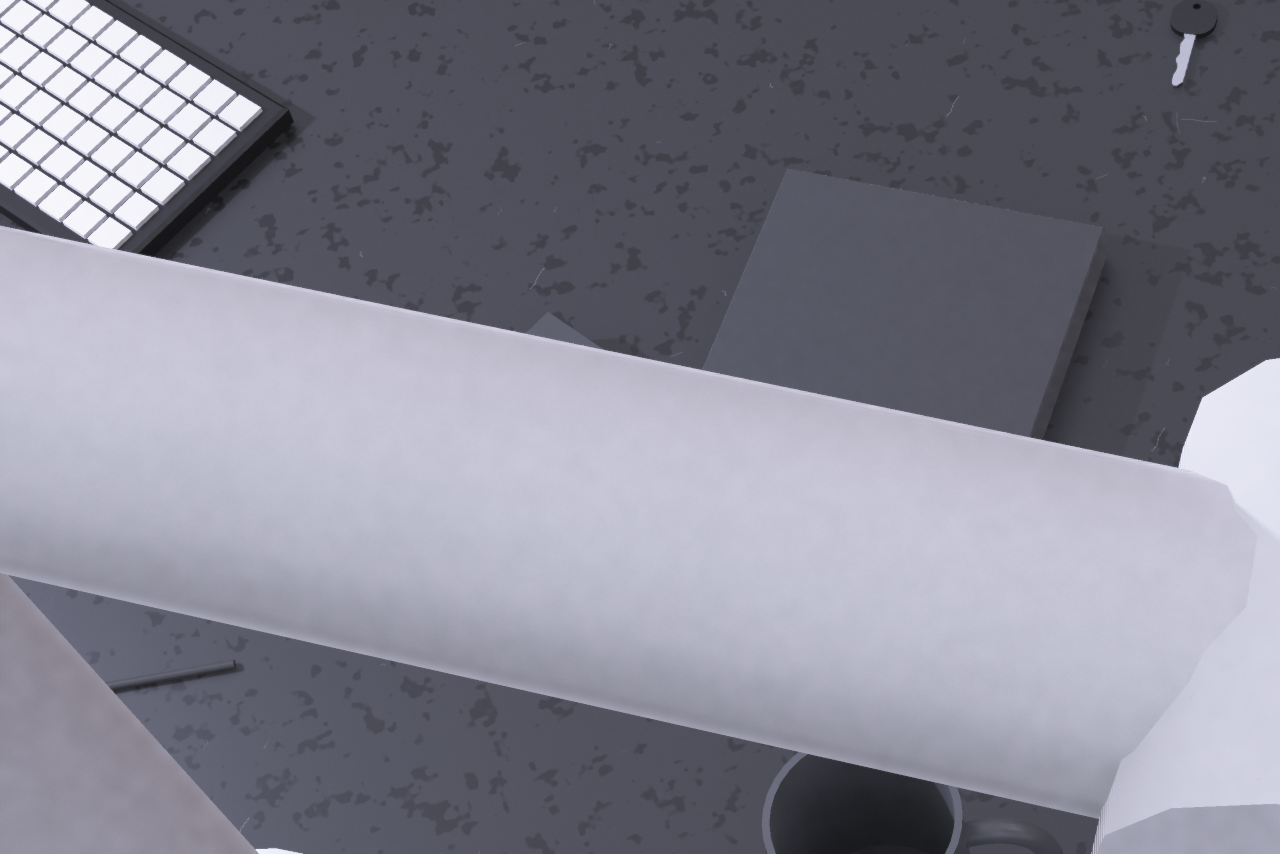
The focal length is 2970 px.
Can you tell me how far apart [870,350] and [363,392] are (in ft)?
2.425

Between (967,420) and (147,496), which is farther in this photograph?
(967,420)

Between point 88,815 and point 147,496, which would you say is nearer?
point 147,496

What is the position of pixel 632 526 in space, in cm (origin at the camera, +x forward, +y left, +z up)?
(63.2, 0.2, -2.1)

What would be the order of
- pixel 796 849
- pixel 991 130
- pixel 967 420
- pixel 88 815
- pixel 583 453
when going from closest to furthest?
1. pixel 583 453
2. pixel 88 815
3. pixel 796 849
4. pixel 967 420
5. pixel 991 130

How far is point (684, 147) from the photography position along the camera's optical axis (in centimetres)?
148.3

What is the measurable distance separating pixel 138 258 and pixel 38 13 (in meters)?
0.946

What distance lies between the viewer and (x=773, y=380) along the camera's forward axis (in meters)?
1.365

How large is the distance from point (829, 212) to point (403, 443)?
2.605 ft

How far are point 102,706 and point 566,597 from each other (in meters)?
0.277

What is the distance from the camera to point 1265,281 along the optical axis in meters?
1.379

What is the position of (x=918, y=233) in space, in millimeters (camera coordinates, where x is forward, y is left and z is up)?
(1399, -131, 91)

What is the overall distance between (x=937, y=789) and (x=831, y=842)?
0.245 ft

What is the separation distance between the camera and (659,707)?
25.71 inches

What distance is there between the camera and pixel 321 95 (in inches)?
60.77

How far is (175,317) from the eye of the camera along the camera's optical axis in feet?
2.157

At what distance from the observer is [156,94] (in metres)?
1.544

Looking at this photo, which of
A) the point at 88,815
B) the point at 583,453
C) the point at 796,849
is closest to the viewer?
the point at 583,453

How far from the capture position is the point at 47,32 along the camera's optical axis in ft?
5.179

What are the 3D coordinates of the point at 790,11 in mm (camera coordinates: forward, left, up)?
(1522, -77, 213)

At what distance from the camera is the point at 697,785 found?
1.282 metres

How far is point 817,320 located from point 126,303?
74.7 cm
